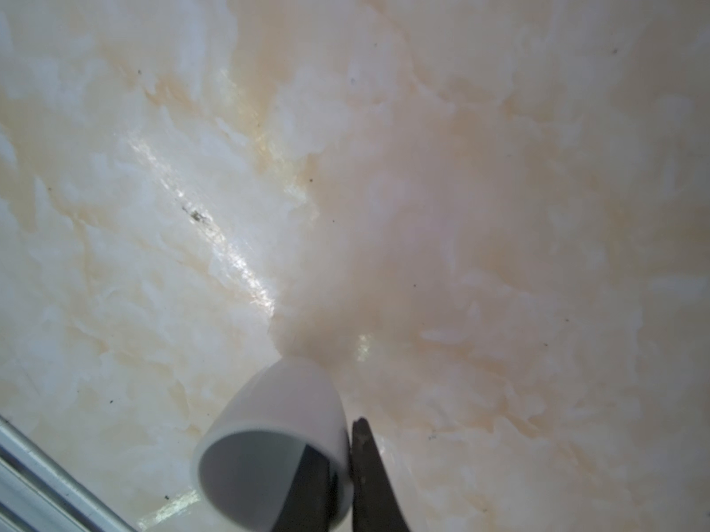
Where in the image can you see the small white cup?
[283,404]

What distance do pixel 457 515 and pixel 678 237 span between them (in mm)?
157

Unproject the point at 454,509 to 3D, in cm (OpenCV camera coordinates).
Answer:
(5.2, 12.0, 16.0)

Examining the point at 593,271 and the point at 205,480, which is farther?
the point at 593,271

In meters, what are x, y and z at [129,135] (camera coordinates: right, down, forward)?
(-0.083, -0.045, 0.105)

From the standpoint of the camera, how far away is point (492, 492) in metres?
0.16

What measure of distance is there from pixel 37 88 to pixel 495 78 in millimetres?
162

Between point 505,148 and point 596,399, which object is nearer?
point 505,148

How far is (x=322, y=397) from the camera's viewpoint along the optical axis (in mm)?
98

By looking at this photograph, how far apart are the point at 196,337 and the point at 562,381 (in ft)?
0.54

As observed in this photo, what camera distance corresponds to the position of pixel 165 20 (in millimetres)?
96

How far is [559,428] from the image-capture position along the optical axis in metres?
0.15

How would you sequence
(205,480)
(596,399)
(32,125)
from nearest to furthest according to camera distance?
(205,480) < (32,125) < (596,399)

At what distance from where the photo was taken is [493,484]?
0.514 feet

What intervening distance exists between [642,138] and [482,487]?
16.0 cm

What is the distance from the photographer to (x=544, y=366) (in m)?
0.14

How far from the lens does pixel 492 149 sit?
11.3cm

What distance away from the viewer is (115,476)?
0.480 ft
